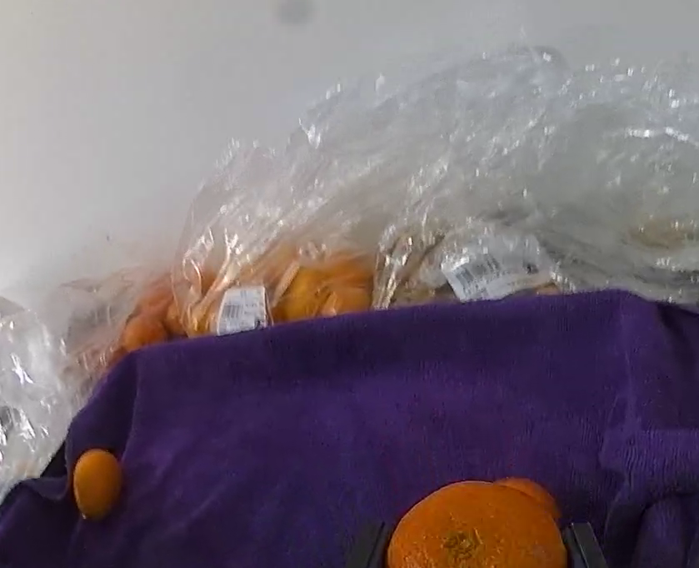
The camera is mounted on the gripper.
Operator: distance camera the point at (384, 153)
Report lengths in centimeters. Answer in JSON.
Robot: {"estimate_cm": 35}
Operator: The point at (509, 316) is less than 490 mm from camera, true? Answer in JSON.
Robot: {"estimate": true}
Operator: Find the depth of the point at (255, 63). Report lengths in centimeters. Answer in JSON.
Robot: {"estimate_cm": 39}
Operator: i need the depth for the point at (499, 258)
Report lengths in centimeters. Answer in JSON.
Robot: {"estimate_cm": 26}
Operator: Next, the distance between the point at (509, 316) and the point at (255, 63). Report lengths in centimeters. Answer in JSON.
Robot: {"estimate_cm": 30}
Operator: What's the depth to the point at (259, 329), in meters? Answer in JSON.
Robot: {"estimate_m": 0.30}
